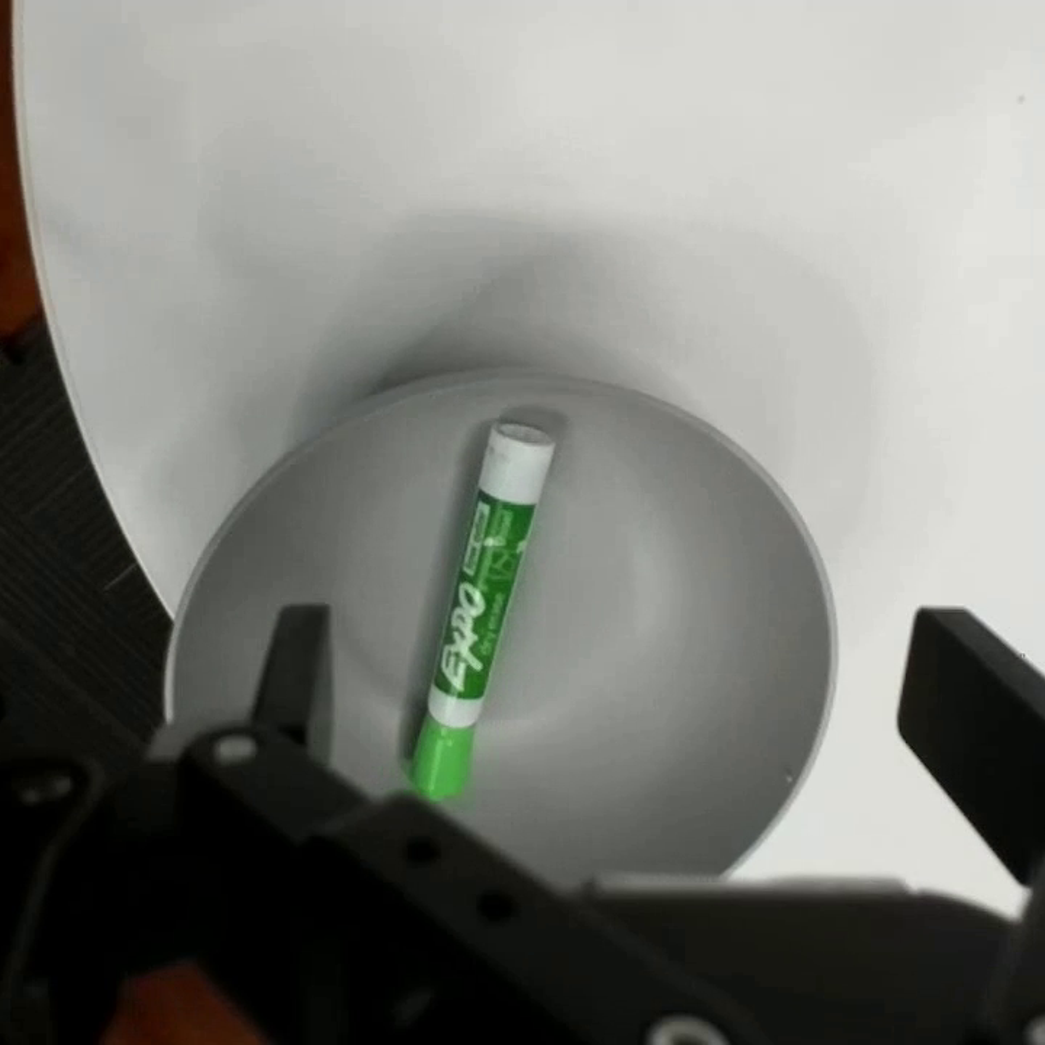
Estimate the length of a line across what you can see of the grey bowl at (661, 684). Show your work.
True size ≈ 16.1 cm
Opposite edges: (239, 503), (822, 724)
Size in pixels = sqrt((822 - 239)^2 + (724 - 503)^2) = 623 px
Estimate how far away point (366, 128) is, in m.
0.280
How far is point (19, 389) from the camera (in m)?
1.048
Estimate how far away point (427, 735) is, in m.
0.328
